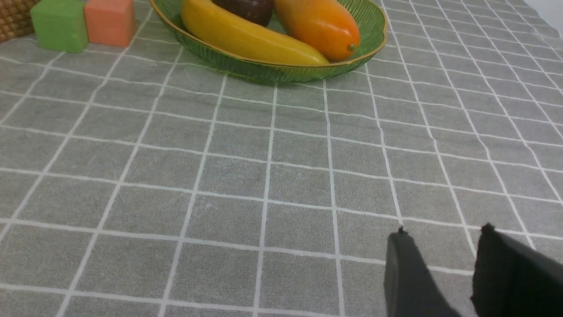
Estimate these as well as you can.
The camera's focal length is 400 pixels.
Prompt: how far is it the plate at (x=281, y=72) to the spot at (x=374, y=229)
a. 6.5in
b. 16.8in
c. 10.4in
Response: a

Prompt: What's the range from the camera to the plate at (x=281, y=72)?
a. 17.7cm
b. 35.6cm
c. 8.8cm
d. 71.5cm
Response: b

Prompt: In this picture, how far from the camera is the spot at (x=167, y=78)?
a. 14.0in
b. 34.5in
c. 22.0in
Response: a

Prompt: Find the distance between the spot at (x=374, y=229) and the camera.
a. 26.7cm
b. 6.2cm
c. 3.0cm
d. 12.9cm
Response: a

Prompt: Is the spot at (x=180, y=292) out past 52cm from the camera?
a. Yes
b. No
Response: b

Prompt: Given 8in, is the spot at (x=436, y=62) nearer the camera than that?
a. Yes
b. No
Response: b

